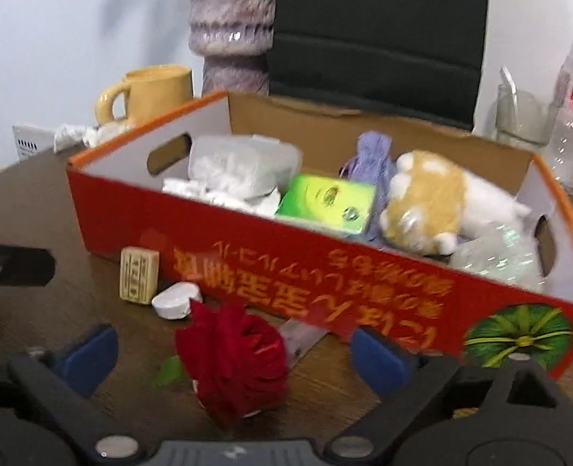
- Where in the image do you see the beige mahjong tile, and how far from the camera (in centimetres)?
- (138,275), 22.9 cm
- How far back from the lens is the red-and-orange cardboard box at (344,272)? Give it in centimetres.
- 19.1 cm
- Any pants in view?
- No
- Tell me the distance from the viewpoint to the point at (276,211). Give it in centimetres.
- 29.4 cm
- How far is the point at (99,421) from where the picture was taken? Give it in centimetres.
- 5.8 cm
